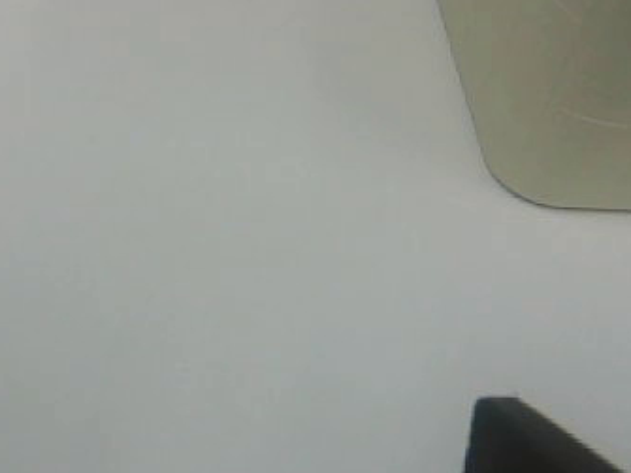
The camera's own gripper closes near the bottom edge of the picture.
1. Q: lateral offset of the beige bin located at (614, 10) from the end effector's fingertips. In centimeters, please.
Looks like 17.2 centimetres right.
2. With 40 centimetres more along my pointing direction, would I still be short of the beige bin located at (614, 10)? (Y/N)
N
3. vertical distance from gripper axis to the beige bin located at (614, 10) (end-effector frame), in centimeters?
That's 1.6 centimetres up, gripper frame.
